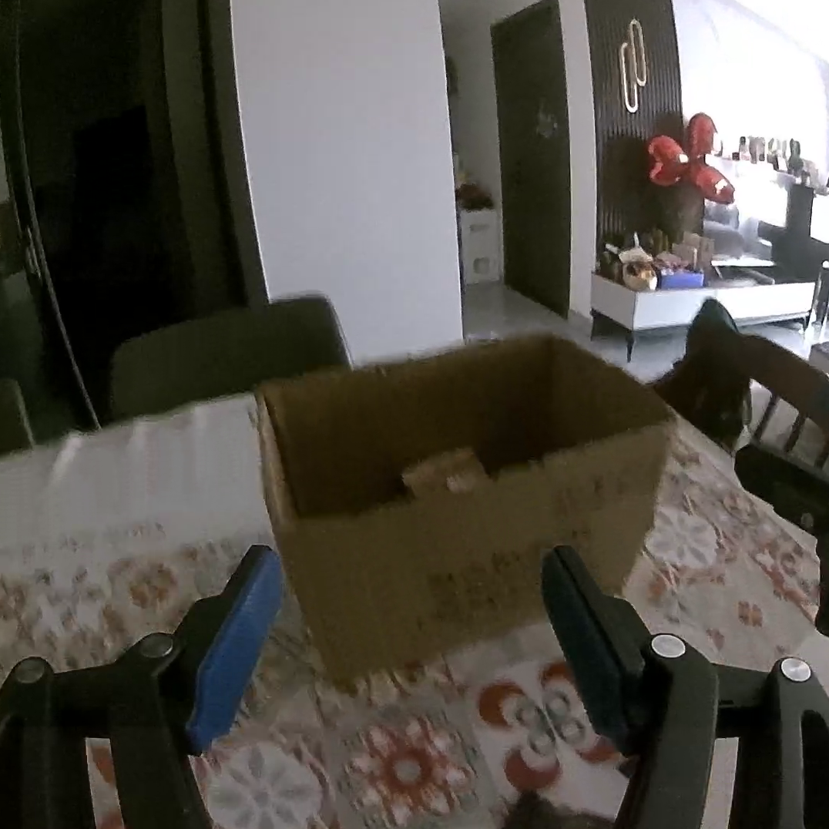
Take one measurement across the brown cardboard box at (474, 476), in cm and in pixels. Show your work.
Physical span ≈ 19.7 cm
Edge pixels: (441, 354), (515, 626)
Span in pixels = √((515 − 441)² + (626 − 354)²) = 282 px
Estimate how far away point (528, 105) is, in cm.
252.9
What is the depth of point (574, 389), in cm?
35.1
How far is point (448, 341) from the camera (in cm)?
155.8
